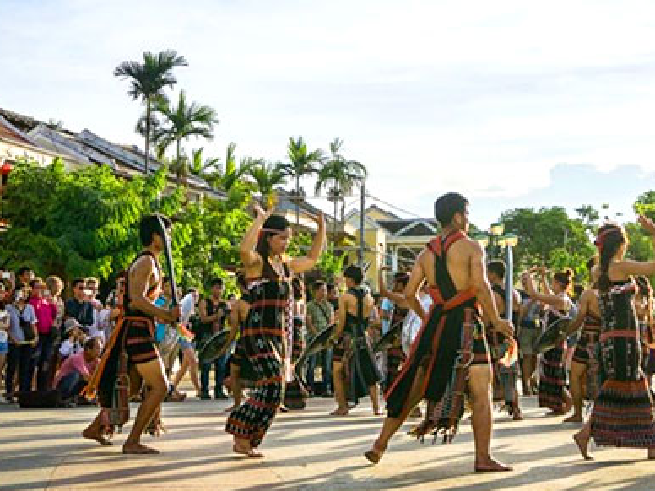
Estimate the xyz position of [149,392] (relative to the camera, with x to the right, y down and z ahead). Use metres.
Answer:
(-1.48, 1.22, 10.25)

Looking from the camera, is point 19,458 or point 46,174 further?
point 46,174

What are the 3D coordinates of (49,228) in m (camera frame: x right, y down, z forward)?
(-8.09, -0.50, 36.01)

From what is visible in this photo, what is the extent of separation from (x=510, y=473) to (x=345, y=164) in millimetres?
51278

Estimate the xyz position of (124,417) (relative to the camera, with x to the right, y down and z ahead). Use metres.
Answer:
(-1.72, 1.46, 10.44)

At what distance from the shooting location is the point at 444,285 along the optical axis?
8831mm

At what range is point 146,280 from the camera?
10103 mm

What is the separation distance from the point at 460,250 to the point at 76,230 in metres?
28.0

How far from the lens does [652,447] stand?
9.38 m

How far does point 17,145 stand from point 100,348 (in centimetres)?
2660

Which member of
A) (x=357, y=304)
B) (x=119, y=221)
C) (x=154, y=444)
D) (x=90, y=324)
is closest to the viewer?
(x=154, y=444)

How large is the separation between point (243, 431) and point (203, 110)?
140 ft

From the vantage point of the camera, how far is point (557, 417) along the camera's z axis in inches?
570

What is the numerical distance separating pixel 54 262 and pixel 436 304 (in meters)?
28.0

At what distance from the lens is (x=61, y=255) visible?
35080 mm

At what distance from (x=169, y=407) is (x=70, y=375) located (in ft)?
4.70

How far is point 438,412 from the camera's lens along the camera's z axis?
9.03 metres

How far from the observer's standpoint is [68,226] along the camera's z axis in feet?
117

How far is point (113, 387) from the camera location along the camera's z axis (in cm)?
1033

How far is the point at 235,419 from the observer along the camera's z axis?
9643mm

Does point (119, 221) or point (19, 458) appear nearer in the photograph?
point (19, 458)

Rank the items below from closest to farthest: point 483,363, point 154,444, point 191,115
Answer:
point 483,363
point 154,444
point 191,115

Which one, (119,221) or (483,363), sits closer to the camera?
(483,363)
